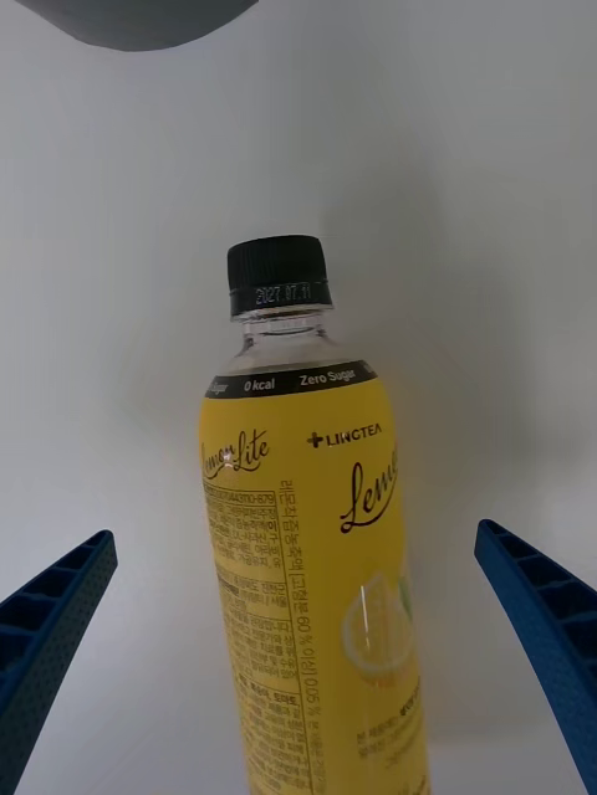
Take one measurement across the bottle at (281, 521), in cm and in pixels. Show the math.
Physical size ≈ 5.9 cm
Edge pixels: (209, 529), (401, 510)
Size in pixels = √((401 - 209)² + (529 - 510)²) = 193 px
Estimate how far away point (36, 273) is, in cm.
21.9
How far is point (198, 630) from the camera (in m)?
0.223
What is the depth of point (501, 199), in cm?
16.1
